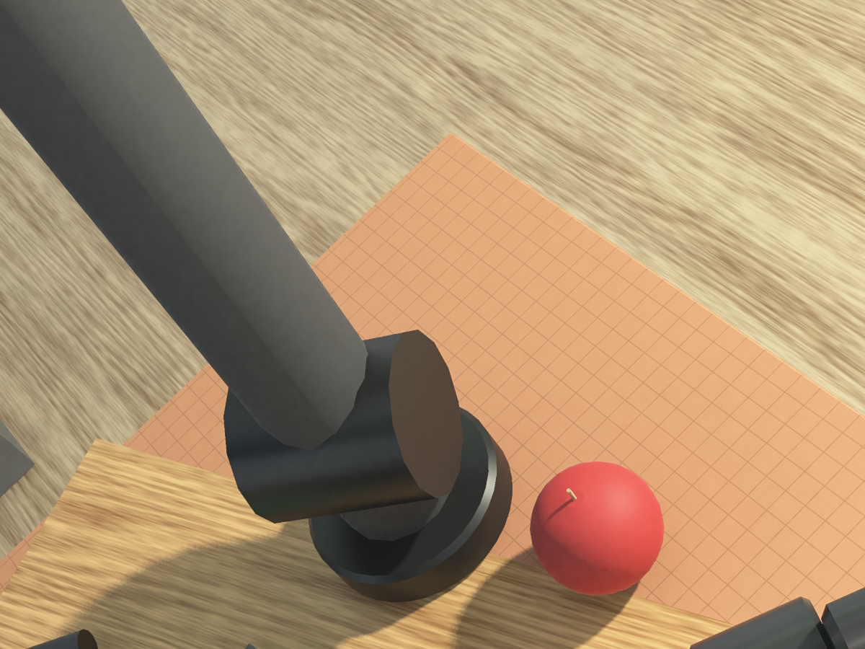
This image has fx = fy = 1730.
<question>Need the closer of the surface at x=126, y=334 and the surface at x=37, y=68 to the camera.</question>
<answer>the surface at x=37, y=68</answer>
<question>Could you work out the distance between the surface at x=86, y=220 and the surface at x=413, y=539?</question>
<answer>1.51 meters</answer>
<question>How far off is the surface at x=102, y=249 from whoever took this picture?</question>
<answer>2.47 meters</answer>
